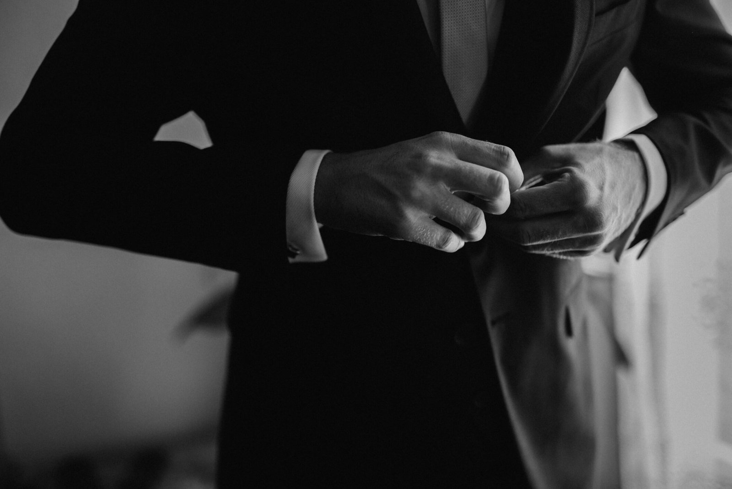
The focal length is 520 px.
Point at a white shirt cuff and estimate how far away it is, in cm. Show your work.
Location: (651, 189)
Endpoints: (618, 260), (653, 144)
Span in the image = √((653 - 618)² + (260 - 144)²) = 121 px
Physical span ≈ 7.8 cm
Distance from the camera = focal length × physical span / span in the image = 520 × 7.8 / 121 = 33.5 cm
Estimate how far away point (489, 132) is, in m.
0.32
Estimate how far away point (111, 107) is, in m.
0.33
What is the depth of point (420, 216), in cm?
25.9
